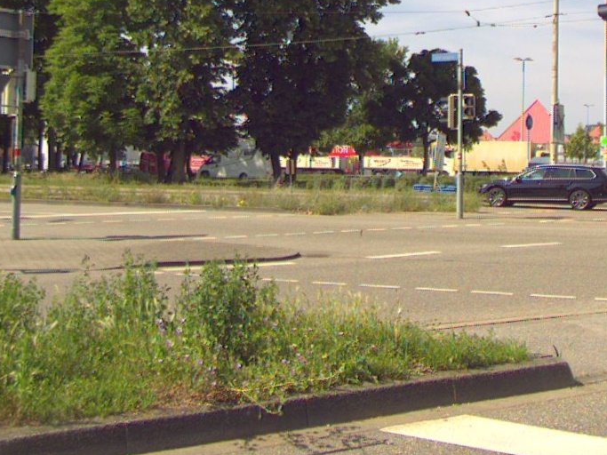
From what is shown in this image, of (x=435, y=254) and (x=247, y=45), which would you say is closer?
(x=435, y=254)

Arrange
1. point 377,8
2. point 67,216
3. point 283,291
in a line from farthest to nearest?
point 377,8, point 67,216, point 283,291

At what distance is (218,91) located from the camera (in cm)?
5337

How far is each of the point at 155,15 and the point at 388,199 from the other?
1025 inches

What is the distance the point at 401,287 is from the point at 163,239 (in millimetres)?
6485

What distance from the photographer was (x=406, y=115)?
5623 centimetres

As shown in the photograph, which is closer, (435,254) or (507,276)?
(507,276)

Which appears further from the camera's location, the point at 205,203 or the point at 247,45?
the point at 247,45

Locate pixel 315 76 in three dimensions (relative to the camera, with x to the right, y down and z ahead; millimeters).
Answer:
(806, -9992, 59692)

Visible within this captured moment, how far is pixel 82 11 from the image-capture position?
51.3m

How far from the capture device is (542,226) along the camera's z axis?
18.8 metres

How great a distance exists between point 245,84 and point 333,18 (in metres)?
6.52

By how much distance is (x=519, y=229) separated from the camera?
1781cm

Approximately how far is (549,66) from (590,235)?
21918 mm

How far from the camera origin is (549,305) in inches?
340

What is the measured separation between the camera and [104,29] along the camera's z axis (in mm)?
48915

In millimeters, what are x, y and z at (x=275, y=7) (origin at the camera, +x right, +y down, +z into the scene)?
(-1522, -11594, 47231)

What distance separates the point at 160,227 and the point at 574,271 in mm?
9455

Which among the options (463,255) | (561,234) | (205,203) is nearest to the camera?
(463,255)

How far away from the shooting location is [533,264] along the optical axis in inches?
477

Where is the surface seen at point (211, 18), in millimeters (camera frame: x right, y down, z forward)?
(-4801, -10439, 44735)

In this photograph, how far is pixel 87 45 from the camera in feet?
157

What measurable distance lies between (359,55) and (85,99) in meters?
17.2
